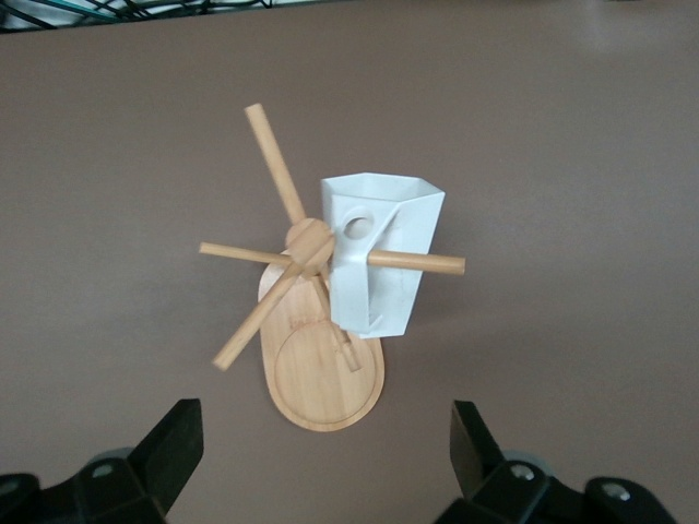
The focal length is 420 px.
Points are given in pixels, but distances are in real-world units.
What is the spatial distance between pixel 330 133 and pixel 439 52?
0.177m

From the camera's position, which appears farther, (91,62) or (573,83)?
(573,83)

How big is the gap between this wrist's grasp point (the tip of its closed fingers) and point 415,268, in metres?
0.103

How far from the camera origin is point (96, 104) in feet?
1.602

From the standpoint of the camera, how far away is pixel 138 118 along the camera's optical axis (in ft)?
1.615

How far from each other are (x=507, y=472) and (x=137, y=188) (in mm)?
500

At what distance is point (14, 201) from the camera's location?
0.474 meters

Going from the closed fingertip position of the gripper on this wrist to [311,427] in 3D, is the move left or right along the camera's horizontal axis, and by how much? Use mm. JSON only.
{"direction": "left", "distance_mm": 37}

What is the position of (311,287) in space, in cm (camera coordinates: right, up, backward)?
(-4.8, -2.4, -49.1)

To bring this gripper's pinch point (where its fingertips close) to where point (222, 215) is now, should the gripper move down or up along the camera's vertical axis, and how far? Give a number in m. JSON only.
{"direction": "up", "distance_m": 0.122}

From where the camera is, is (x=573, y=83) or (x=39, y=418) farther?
(x=573, y=83)

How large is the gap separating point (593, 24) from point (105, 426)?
30.94 inches

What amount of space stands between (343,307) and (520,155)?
0.388 meters

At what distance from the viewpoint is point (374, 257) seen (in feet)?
0.780

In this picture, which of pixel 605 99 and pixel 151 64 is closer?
pixel 151 64

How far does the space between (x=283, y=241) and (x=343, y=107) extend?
181 millimetres

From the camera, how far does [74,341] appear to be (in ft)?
1.550

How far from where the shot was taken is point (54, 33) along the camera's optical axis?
19.20 inches

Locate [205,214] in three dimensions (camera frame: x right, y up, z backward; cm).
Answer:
(-17.2, 6.1, -49.5)

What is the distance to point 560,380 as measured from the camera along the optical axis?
1.737 ft

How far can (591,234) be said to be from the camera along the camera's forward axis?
21.41 inches

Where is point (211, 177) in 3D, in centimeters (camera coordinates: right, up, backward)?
(-16.7, 10.5, -49.8)

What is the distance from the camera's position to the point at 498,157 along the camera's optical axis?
1.758 feet

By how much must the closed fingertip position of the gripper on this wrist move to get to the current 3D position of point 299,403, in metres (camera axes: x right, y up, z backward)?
(-0.051, -0.095, -0.321)

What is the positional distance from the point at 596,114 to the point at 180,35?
535mm
